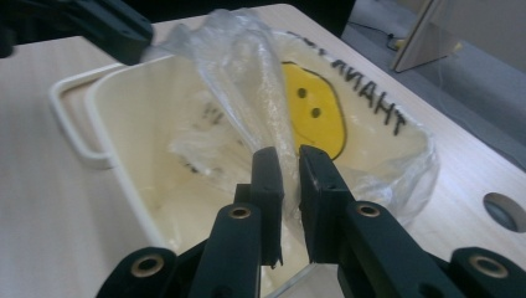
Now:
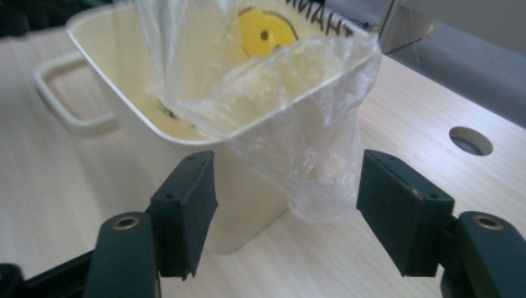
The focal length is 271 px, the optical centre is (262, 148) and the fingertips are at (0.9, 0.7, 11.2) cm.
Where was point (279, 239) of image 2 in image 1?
out of view
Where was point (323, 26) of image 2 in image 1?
[372, 103]
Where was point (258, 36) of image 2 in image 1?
[295, 92]
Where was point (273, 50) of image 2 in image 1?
[311, 112]
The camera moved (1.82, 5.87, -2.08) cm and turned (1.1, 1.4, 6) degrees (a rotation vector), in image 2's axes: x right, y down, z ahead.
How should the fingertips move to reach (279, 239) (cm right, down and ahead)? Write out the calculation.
Match in image 1: out of view, so can't triangulate
Depth ≈ 23.6 cm
Right of the camera = (x - centre x) × depth / focal length = (279 - 262) × 23.6 / 271 = 1.5 cm
Down from the camera = (y - centre y) × depth / focal length = (239 - 148) × 23.6 / 271 = 7.9 cm
From the fingertips = (right, down, depth) - fingertips = (1.5, 7.9, 23.6) - (0.9, 0.7, 11.2) = (0.6, 7.2, 12.4) cm
Would the fingertips close on that exact spot? no
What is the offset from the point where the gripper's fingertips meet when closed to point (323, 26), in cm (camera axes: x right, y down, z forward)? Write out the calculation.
Match in image 1: (372, 103)
Lens distortion: small
Corrected for the turn = (372, 103) rotated by (-1.1, -1.4, -6) degrees = (359, 98)
Parallax in y = 98 - 26 = 72 px
Pixels from centre = 98 - 148 = -50 px
Depth = (focal length × move down - pixels from centre × move ahead) / parallax = (271 × 5.87 - (-50) × (-2.08)) / 72 = (1590.77 - 104) / 72 = 1486.77 / 72 = 20.6 cm
Right of the camera = (x - centre x) × depth / focal length = (323 - 262) × 20.6 / 271 = 4.6 cm
Down from the camera = (y - centre y) × depth / focal length = (26 - 148) × 20.6 / 271 = -9.3 cm
From the fingertips = (right, down, depth) - fingertips = (4.6, -9.3, 20.6) - (0.9, 0.7, 11.2) = (3.7, -10.0, 9.4) cm
Would the fingertips close on that exact spot? no
